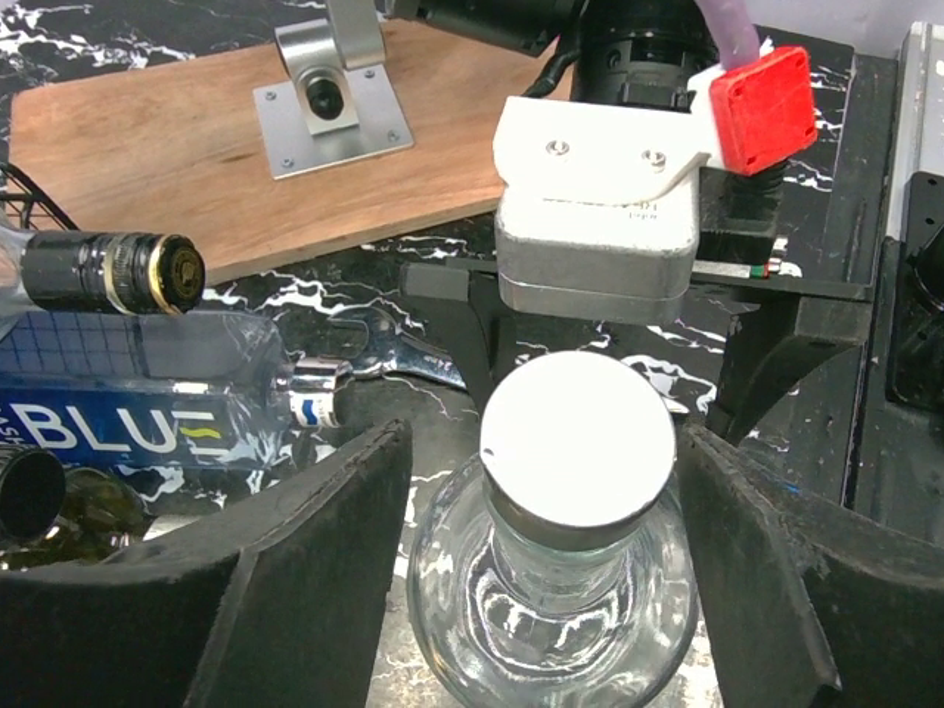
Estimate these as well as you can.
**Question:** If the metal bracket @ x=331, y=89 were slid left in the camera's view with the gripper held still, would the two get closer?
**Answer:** No

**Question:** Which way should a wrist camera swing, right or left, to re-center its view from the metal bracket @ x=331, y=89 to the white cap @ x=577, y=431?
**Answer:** Right

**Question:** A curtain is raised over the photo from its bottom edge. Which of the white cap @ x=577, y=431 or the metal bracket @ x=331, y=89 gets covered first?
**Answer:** The white cap

